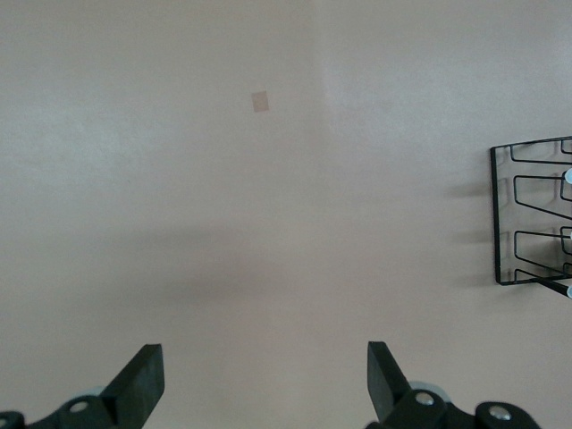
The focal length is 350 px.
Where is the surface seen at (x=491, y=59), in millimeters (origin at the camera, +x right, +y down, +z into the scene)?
(306, -241, 519)

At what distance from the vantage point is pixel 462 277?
1.879 ft

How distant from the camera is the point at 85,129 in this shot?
1.839ft

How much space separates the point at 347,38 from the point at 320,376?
0.561 m

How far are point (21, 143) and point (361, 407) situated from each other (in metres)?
0.739

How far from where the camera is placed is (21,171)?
0.576 metres

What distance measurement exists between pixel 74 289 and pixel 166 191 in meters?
0.245

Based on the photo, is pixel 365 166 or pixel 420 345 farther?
pixel 420 345

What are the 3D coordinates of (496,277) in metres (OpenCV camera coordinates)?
(0.343, 0.098, 0.568)

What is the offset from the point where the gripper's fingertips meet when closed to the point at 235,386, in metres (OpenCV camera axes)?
(-0.086, 0.240, 0.455)

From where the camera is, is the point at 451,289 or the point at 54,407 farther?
the point at 54,407

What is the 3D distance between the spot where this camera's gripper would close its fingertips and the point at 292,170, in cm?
41.7

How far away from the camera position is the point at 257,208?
56.9 cm

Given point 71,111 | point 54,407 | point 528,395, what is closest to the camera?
point 71,111

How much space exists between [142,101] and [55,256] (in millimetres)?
310

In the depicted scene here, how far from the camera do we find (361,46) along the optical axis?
1.720 feet

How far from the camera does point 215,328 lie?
1.983ft

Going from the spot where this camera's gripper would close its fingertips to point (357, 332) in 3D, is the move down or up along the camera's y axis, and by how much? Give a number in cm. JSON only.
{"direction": "down", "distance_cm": 13.5}

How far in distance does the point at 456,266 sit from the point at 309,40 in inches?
16.96

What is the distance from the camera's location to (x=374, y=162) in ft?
1.804

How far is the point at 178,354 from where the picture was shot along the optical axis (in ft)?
2.016

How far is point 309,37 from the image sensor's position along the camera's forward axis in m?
0.525

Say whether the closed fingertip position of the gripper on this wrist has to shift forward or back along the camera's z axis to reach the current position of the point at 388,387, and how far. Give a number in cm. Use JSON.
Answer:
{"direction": "back", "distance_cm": 4.9}

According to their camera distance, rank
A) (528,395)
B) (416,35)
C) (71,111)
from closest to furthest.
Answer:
(416,35), (71,111), (528,395)

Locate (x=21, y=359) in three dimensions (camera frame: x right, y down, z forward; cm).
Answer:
(-49.0, 25.9, 62.9)

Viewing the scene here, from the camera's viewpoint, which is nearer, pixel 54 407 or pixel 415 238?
pixel 415 238

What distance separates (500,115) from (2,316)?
2.990 ft
